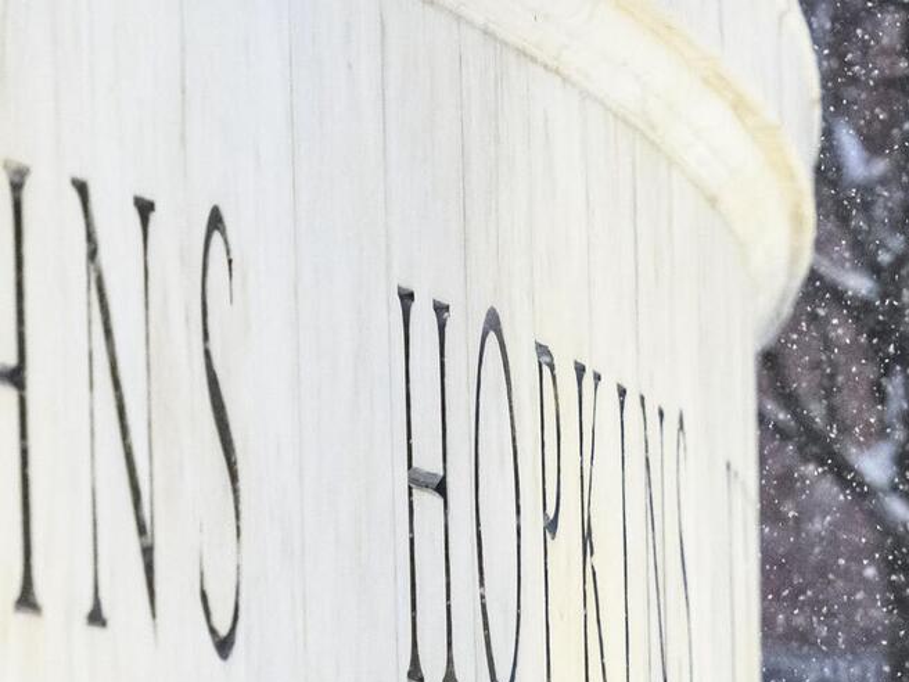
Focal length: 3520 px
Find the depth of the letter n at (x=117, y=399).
about 5ft
